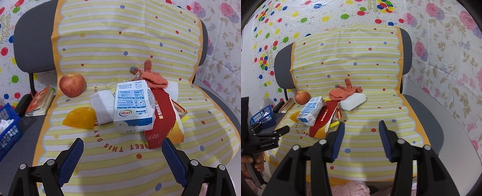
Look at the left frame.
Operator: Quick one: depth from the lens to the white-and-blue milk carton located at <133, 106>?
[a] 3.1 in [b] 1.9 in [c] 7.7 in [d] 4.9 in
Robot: c
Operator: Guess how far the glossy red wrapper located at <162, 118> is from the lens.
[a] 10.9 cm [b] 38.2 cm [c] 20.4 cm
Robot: c
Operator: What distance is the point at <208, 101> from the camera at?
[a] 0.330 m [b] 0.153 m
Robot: a
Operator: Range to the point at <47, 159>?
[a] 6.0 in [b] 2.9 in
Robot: a
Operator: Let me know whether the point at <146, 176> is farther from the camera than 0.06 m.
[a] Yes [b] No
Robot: a
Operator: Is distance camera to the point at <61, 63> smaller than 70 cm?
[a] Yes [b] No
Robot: a
